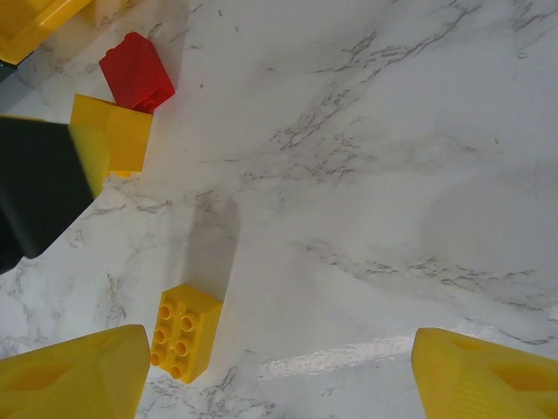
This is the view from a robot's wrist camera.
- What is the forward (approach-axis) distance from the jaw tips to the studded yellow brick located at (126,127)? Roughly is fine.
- 13 cm
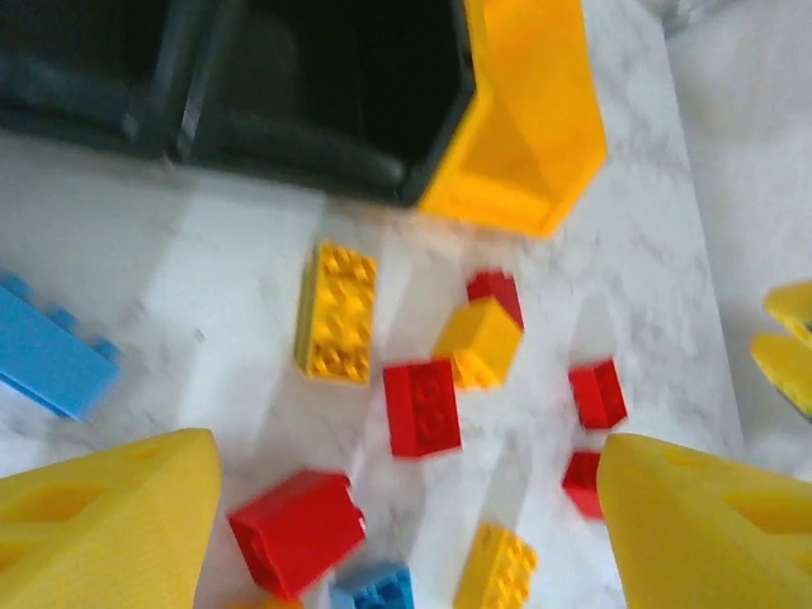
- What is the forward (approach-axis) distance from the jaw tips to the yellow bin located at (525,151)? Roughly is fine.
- 29 cm
